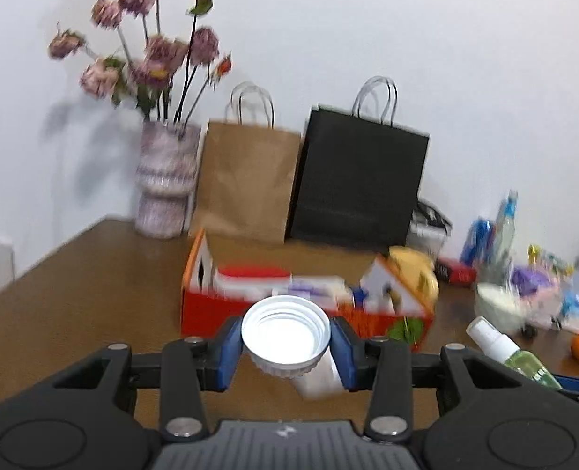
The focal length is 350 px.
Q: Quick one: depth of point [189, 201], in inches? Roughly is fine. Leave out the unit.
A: 31
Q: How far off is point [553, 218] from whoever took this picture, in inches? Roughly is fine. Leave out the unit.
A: 34
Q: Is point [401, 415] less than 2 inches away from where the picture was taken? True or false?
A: False
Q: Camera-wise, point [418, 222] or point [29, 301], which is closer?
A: point [29, 301]
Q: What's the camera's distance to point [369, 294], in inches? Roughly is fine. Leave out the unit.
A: 24
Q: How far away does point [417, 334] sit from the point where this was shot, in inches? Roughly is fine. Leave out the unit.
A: 17
